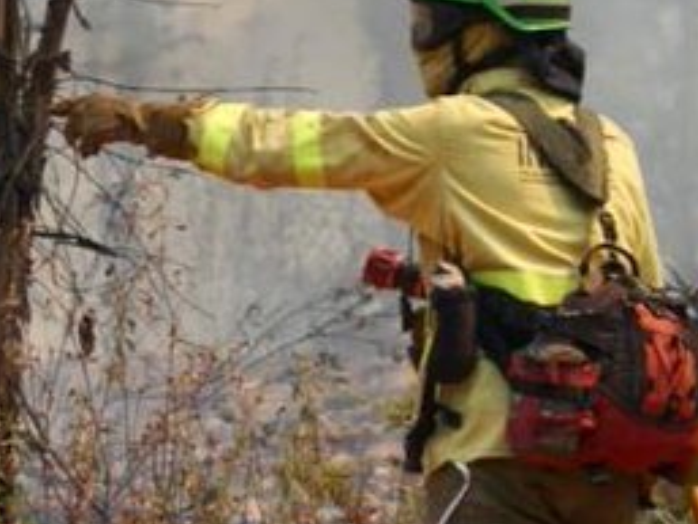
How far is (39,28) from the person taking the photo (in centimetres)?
1294

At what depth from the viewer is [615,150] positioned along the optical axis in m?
11.5

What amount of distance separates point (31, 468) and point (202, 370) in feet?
3.75

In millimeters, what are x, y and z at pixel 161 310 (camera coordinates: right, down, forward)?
(-435, 113, 13761)

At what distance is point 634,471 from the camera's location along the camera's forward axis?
10902mm

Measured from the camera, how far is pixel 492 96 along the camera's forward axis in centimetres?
1122

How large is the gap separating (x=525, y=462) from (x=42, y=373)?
205 centimetres

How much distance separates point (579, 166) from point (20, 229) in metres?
1.80

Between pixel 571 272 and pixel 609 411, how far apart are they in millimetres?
461

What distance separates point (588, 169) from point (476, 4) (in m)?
0.43

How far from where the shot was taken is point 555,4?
37.3ft

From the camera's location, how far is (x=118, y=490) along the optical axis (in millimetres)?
11515

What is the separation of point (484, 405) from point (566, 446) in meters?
0.27

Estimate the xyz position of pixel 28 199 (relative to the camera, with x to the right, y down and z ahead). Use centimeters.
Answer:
(-67, -13, 1245)

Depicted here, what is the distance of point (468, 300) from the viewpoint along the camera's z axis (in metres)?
10.7

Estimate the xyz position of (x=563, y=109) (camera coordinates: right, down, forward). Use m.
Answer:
(0.41, -0.29, 11.34)

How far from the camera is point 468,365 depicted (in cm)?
1080

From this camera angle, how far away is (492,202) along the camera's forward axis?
1093cm
